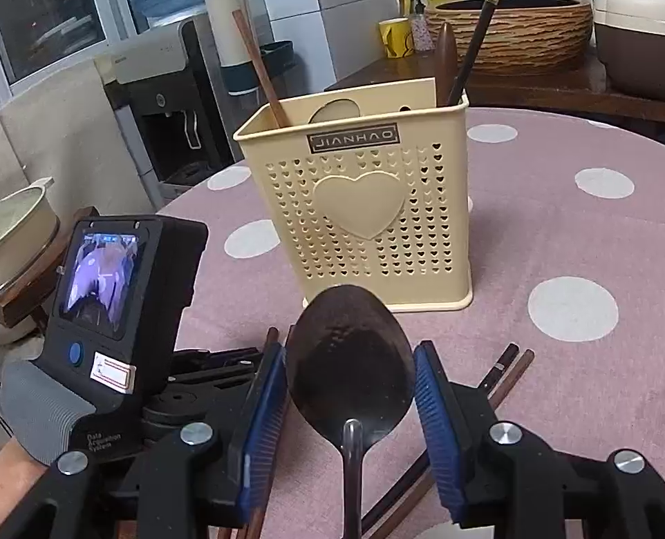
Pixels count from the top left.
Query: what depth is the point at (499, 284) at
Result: 31.2 centimeters
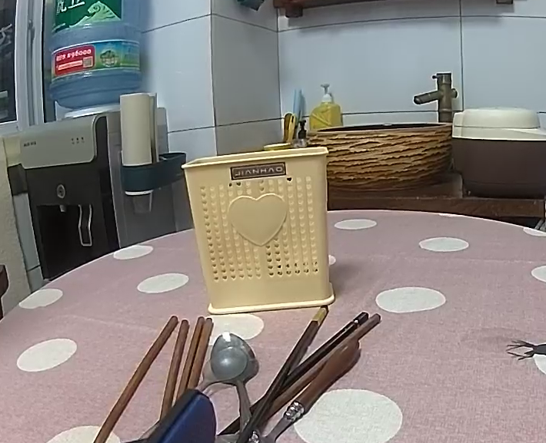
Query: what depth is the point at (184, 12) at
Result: 117.8 centimeters
